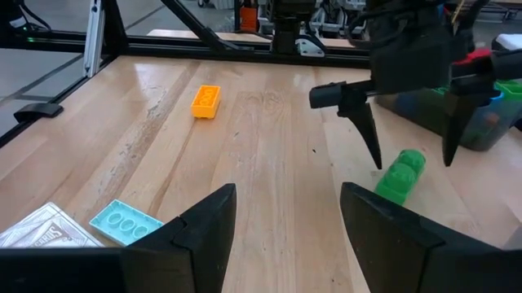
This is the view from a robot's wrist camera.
What would you say the width of the orange block seen at (x=205, y=102) is in millimetres? Leave out the unit.
38
Need to know the nearer one: the orange block seen at (x=205, y=102) or the green block seen at (x=397, y=182).
green block
What's the straight distance from the orange block seen at (x=205, y=102) over to the light-blue block seen at (x=120, y=222) in millimetres? Leave out the unit.
209
